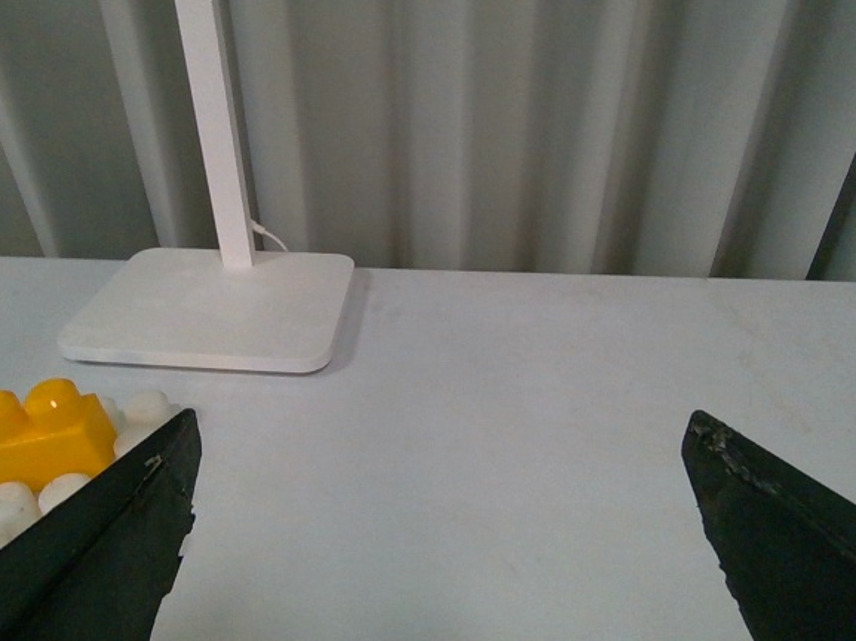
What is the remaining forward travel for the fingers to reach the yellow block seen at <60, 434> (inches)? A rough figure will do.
about 6 in
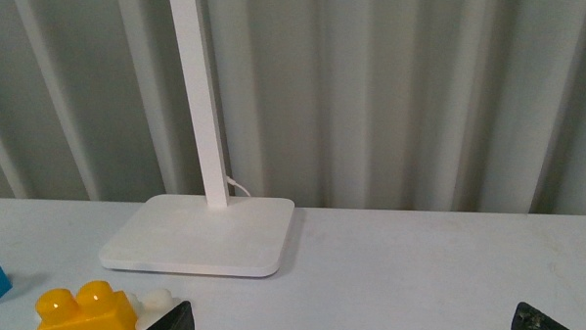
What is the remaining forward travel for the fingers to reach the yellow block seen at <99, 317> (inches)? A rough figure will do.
about 5 in
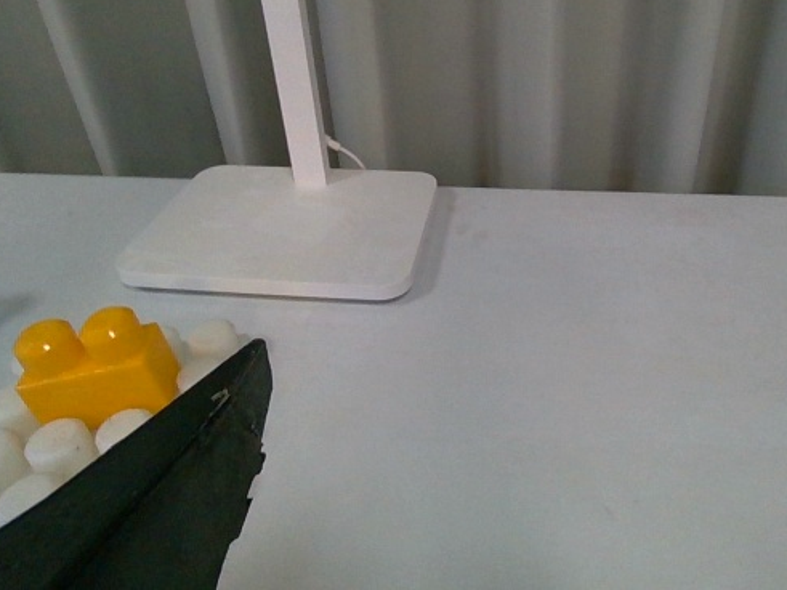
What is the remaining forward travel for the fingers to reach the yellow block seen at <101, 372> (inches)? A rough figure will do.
about 5 in
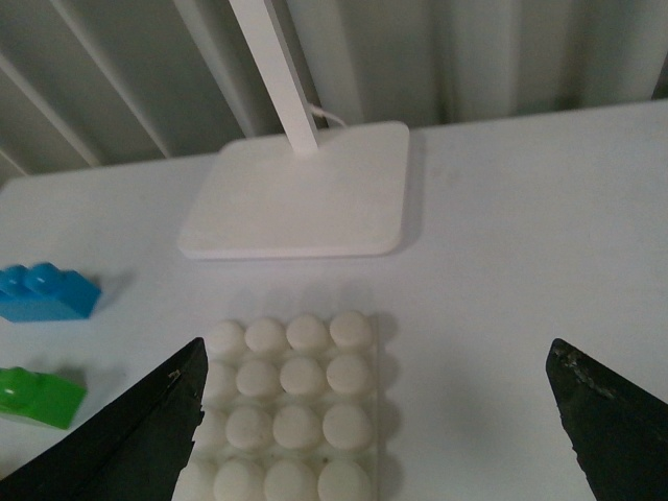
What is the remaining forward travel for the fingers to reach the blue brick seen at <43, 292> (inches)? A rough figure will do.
about 9 in
